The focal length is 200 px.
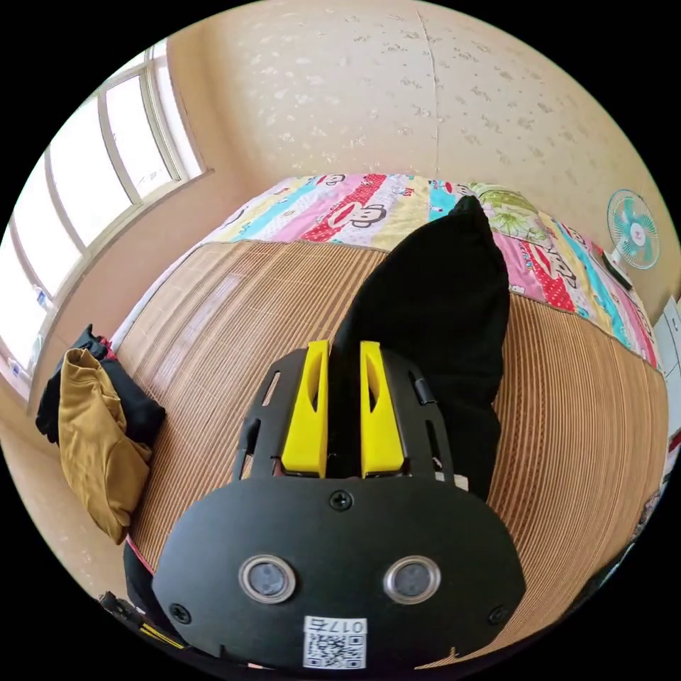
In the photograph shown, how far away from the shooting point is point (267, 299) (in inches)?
14.84

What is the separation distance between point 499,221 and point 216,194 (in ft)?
5.130

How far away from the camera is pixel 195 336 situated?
362 millimetres

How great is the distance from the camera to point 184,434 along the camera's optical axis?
0.253m

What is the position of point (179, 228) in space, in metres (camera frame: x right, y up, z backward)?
(-0.957, 0.709, -0.844)

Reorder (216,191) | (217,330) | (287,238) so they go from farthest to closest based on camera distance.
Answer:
(216,191), (287,238), (217,330)

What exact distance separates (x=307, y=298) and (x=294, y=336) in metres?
0.085

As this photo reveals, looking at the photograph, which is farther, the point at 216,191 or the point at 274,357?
the point at 216,191

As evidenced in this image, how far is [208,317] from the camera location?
386 millimetres

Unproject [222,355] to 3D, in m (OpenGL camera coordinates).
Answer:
(-0.207, -0.015, -0.324)

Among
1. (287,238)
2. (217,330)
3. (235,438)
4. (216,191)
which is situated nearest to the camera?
(235,438)

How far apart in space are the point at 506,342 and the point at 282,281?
434 mm

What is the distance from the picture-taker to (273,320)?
344 millimetres

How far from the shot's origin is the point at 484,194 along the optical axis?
0.541 meters

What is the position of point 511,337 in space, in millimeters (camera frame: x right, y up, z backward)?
(284, 15, -253)

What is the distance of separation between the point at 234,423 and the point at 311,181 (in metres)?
1.196

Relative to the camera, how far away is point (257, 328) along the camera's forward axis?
13.43 inches

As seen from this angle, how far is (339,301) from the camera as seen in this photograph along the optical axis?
1.120 feet

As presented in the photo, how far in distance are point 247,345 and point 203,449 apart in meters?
0.185

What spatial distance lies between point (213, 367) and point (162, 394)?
0.143 meters

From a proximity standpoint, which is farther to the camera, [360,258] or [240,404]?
[360,258]

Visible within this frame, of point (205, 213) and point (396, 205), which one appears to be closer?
point (396, 205)

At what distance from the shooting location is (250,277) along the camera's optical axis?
1.410 ft
